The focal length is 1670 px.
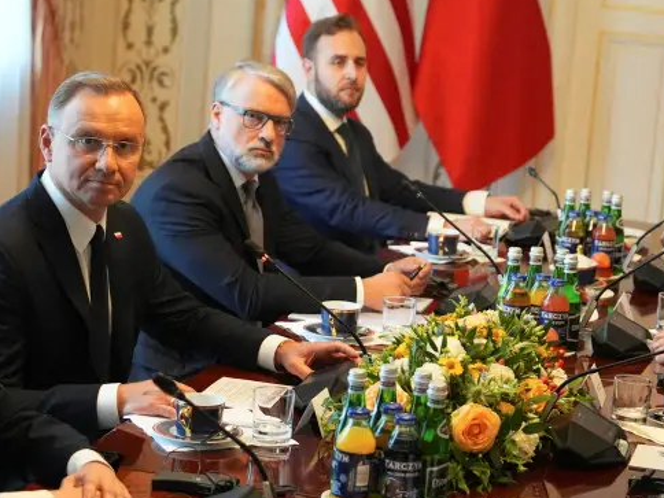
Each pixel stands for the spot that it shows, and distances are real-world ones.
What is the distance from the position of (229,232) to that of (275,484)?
1987 mm

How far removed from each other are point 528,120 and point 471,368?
16.2 feet

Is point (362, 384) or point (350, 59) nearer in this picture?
point (362, 384)

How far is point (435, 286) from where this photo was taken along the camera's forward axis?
4.58m

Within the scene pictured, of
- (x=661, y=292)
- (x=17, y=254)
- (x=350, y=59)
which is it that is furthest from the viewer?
(x=350, y=59)

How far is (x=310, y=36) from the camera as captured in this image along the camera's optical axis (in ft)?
19.2

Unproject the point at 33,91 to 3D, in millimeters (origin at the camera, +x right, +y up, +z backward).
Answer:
(-1321, 699, -7408)

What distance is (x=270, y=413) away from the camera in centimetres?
306

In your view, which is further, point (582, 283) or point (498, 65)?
point (498, 65)

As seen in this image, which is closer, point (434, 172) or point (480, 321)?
point (480, 321)

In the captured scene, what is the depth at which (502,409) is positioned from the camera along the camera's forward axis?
276cm

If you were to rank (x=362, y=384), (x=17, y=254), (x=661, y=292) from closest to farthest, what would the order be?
(x=362, y=384) < (x=17, y=254) < (x=661, y=292)

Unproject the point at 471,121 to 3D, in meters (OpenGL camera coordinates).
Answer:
(0.63, 0.58, -7.56)

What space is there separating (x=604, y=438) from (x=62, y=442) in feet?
3.11

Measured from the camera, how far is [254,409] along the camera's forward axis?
3096 mm

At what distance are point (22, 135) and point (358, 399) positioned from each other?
5033mm

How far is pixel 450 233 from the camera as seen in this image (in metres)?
5.08

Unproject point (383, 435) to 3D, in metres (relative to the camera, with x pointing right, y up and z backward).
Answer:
(0.08, -0.29, -2.64)

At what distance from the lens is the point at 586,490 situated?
9.29 ft

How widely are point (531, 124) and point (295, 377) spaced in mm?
4265

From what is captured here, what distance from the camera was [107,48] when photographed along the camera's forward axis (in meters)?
8.28

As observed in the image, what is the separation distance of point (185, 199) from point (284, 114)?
387mm

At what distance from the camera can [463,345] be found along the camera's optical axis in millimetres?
2856
